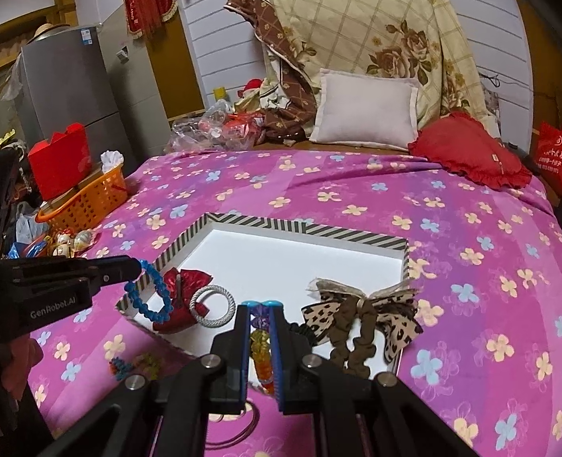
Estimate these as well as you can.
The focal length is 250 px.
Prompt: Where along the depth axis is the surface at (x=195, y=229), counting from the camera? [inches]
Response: 15.4

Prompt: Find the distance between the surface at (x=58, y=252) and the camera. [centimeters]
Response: 40.9

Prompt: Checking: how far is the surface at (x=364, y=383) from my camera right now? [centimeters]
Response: 6.5

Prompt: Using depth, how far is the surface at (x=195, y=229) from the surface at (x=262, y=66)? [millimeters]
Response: 1016

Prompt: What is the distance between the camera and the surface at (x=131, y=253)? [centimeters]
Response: 41.6

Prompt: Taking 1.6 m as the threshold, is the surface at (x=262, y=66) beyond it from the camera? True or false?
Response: False

